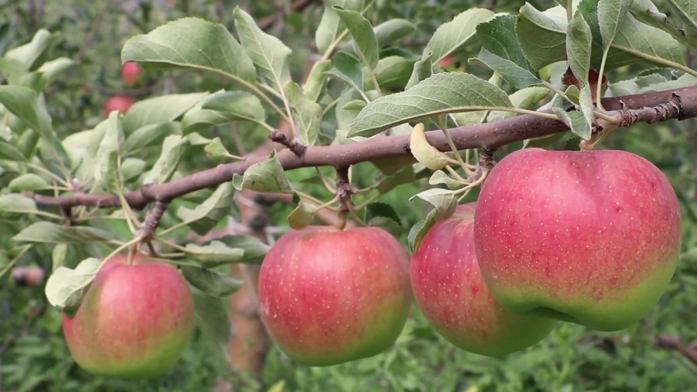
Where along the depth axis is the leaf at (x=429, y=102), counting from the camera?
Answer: Roughly 44.7cm.
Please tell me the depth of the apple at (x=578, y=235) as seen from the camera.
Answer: Roughly 43.2cm.
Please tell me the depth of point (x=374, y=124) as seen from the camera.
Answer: Roughly 44.5cm.
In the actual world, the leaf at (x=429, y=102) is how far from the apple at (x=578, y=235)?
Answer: Roughly 8.0cm.
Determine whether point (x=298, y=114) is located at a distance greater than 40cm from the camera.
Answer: Yes.
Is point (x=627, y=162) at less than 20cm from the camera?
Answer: No.
